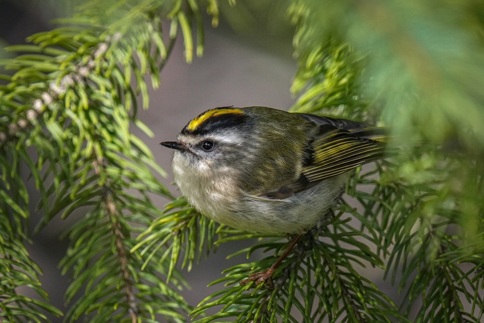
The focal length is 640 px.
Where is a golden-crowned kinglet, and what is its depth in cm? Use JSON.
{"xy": [268, 164], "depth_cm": 22.2}
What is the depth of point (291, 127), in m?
0.23
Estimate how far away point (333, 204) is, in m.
0.22
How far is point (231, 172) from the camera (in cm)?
21.9
